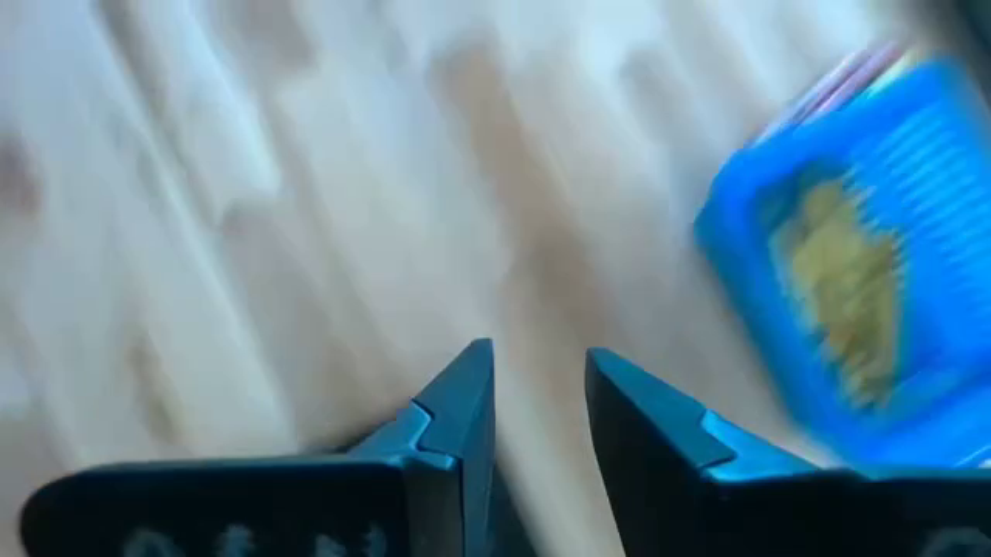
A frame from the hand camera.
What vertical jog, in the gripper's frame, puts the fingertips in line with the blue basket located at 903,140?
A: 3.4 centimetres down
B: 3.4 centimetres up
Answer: B
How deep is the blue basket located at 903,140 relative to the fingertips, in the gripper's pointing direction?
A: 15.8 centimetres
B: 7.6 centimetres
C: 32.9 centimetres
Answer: A
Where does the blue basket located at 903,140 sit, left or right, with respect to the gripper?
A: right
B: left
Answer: A
